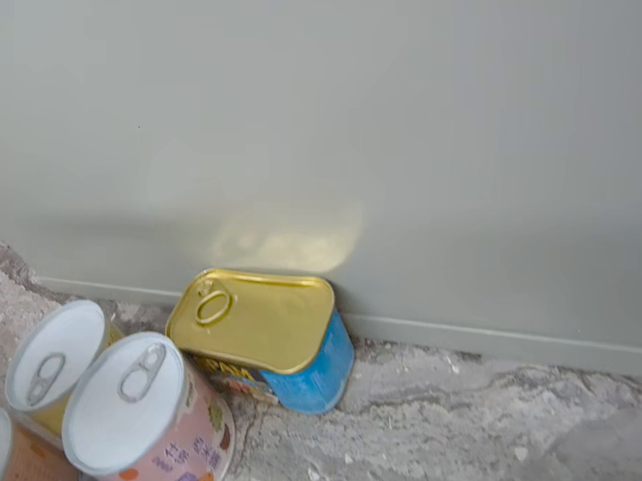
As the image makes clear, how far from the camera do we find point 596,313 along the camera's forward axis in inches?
8.57

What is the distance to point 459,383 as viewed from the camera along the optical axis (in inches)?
10.09

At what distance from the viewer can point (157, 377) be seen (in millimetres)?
240

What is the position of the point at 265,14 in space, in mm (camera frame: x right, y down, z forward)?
(-20, -70, 162)

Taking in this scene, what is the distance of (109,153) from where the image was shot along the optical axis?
0.245 m

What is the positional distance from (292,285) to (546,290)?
4.66 inches

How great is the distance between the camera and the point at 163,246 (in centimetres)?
29.6

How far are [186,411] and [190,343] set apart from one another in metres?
0.042

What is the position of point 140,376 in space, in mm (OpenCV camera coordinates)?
(-97, 68, 245)

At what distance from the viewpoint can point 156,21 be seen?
0.176m

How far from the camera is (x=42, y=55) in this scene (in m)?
0.208

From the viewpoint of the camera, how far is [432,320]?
0.846 feet

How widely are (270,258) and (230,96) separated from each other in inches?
3.87

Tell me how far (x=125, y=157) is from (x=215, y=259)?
3.09 inches

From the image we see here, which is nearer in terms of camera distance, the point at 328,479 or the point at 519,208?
the point at 519,208

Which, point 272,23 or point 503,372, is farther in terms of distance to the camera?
point 503,372

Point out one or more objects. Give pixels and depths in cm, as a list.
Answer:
- yellow can [55, 363]: 27.4 cm
- pink can [151, 423]: 22.1 cm
- gold tin [253, 317]: 26.2 cm
